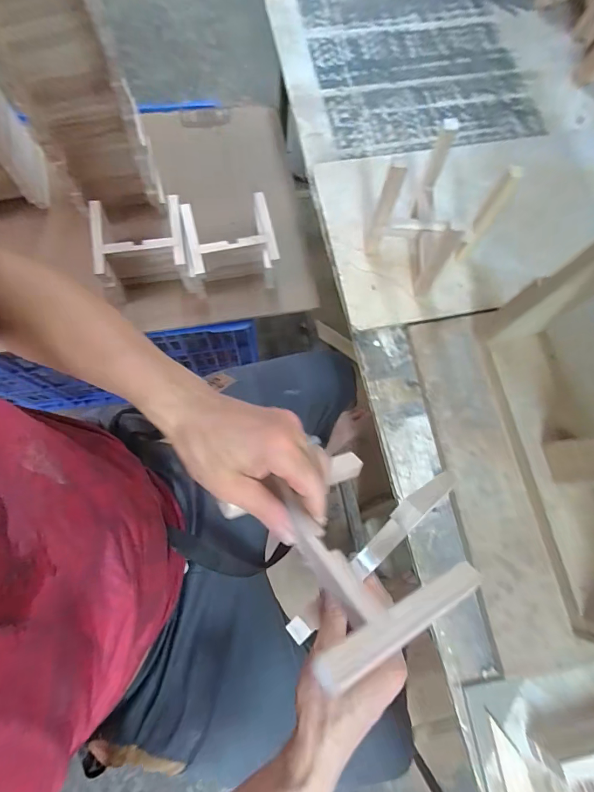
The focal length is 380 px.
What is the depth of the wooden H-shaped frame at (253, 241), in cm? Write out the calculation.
Edge pixels: (184, 242), (273, 229)
Actual size: about 17.0 cm
Size in pixels = sqrt((273 - 184)^2 + (242 - 229)^2) = 90 px
Distance = focal length * actual size / size in pixels = 380 * 17.0 / 90 = 71.8 cm
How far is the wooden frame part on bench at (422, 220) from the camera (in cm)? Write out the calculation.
Edge pixels: (520, 167), (414, 295)
Actual size: about 22.9 cm
Size in pixels = sqrt((520 - 414)^2 + (295 - 167)^2) = 166 px
Distance = focal length * actual size / size in pixels = 380 * 22.9 / 166 = 52.4 cm
